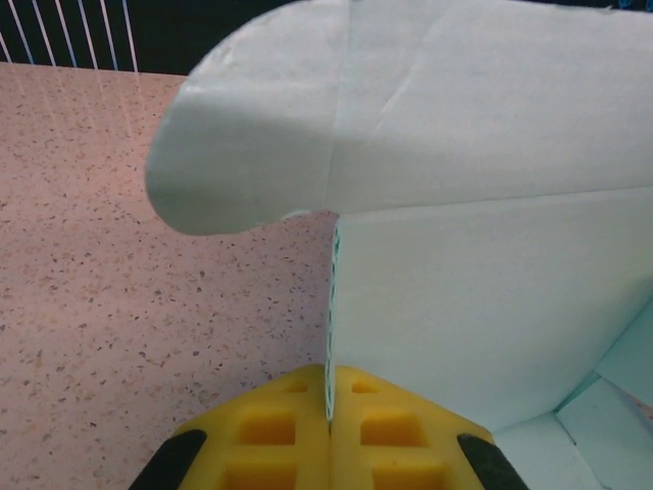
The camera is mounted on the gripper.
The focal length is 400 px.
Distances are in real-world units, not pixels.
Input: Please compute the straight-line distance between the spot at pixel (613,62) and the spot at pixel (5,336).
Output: About 253 mm.
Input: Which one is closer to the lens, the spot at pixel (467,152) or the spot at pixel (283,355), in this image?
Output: The spot at pixel (467,152).
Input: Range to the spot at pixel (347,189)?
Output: About 68 mm.
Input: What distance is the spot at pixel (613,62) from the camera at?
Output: About 68 mm.
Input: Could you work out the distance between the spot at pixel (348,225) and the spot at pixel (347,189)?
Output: About 9 mm.
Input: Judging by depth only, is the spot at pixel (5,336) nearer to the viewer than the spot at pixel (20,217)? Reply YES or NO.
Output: YES.
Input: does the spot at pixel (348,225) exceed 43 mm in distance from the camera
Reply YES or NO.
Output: YES.
